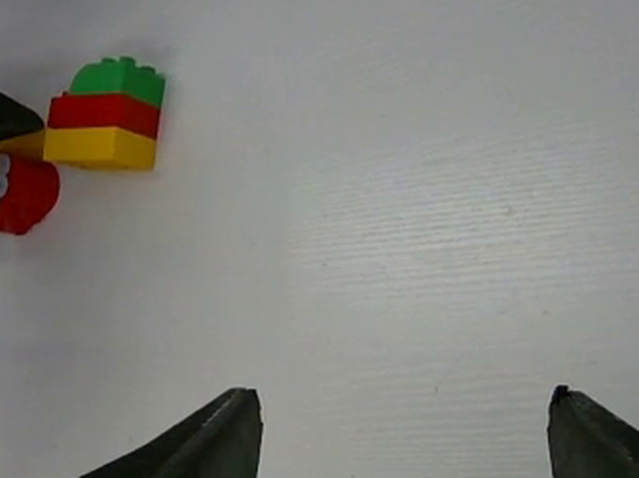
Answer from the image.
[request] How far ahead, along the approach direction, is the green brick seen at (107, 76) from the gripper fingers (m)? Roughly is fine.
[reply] 0.30
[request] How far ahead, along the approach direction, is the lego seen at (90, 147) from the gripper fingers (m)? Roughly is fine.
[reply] 0.27
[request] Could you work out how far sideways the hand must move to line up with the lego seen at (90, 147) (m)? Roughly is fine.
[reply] left by 0.19
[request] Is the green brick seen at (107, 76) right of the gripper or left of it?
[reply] left
